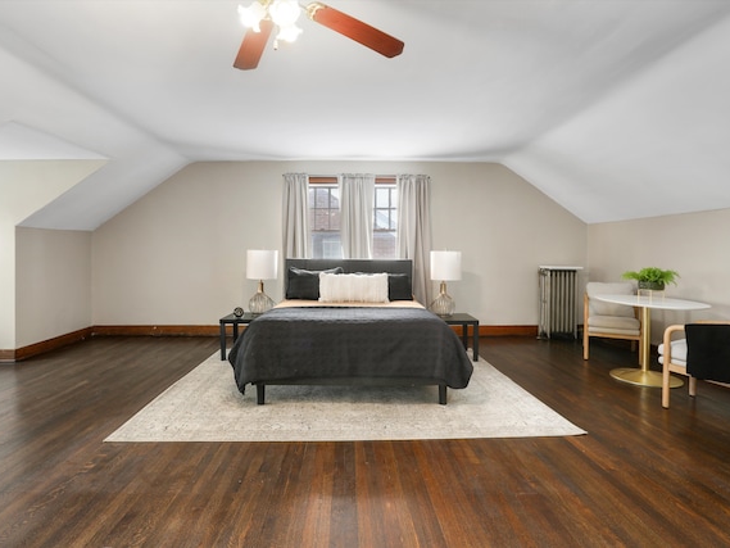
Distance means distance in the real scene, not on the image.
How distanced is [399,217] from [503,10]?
389cm

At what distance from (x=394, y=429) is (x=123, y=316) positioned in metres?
4.88

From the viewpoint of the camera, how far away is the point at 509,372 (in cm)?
457

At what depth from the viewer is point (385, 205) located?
6.55m

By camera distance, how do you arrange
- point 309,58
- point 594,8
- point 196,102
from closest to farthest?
point 594,8 → point 309,58 → point 196,102

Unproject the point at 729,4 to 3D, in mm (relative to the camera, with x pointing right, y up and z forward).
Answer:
(1894, 1403, 2409)

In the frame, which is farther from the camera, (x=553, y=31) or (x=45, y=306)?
(x=45, y=306)

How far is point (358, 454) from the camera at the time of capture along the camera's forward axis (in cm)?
271

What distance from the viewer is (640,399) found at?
374cm

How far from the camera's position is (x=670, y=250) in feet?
16.5

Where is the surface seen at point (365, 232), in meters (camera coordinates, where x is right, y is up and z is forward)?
(0.00, 0.57, 6.28)

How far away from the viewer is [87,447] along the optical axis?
276 cm

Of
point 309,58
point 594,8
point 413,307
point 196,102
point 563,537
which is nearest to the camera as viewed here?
point 563,537

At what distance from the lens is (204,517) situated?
2055 millimetres

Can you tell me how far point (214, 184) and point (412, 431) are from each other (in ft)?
15.5

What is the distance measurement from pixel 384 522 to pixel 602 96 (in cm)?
360

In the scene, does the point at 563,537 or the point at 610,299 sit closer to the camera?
the point at 563,537

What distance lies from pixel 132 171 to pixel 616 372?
5.82 meters

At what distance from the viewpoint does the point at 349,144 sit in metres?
5.44

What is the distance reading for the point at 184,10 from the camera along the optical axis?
251cm

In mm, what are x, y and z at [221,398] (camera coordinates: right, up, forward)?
(-1181, -1021, 3682)

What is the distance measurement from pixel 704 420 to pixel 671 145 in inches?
86.8

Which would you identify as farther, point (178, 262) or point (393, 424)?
point (178, 262)
